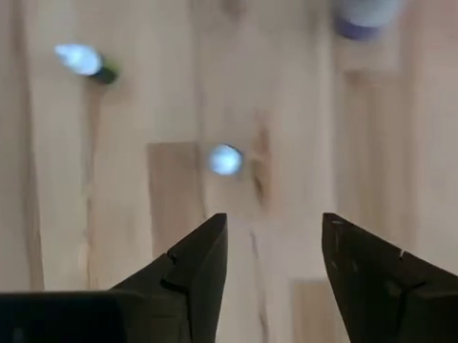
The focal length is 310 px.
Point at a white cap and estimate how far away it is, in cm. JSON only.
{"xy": [223, 159], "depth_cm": 18.1}
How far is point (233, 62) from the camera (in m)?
0.217
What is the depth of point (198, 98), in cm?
22.0
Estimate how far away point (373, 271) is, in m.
0.070
